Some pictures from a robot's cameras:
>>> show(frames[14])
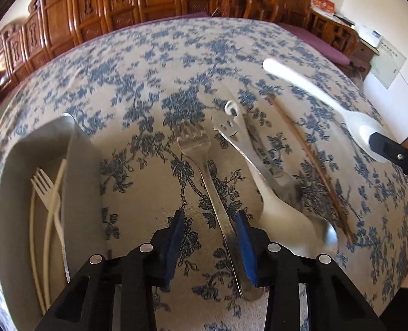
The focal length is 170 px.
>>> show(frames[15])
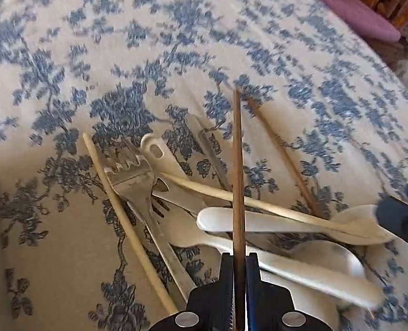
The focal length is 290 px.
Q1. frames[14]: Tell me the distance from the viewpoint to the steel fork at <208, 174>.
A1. 14.9 cm

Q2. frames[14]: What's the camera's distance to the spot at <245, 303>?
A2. 9.7 cm

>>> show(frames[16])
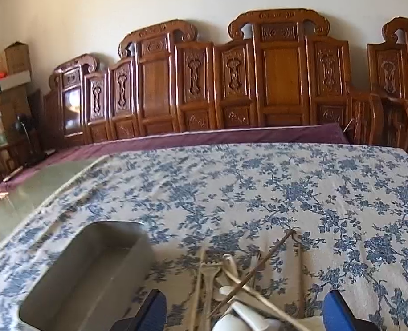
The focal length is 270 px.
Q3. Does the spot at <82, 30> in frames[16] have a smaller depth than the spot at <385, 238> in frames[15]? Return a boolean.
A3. false

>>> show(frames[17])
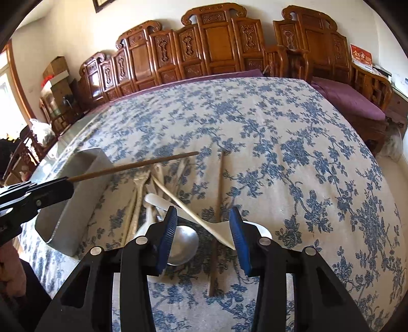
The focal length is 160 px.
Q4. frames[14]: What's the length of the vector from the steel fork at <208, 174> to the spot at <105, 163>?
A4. 10.3 cm

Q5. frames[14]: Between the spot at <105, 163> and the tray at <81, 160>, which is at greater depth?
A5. the spot at <105, 163>

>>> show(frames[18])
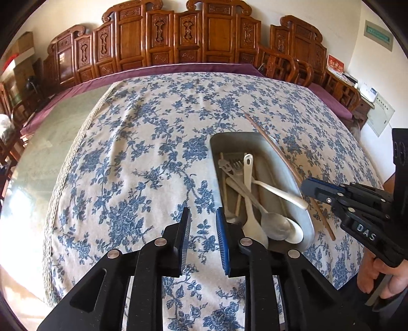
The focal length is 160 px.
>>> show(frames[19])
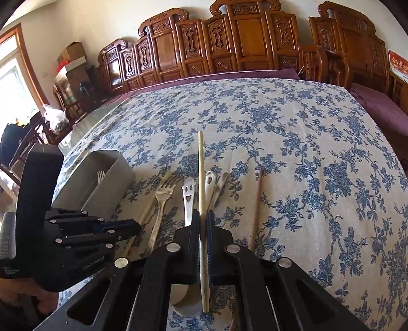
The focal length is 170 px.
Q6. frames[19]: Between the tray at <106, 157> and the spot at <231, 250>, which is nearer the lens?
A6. the spot at <231, 250>

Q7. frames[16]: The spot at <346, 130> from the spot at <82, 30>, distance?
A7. 181.3 cm

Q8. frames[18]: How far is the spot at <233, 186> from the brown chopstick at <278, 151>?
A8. 10.0 cm

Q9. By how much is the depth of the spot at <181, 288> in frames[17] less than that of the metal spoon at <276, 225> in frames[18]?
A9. 7.3 cm

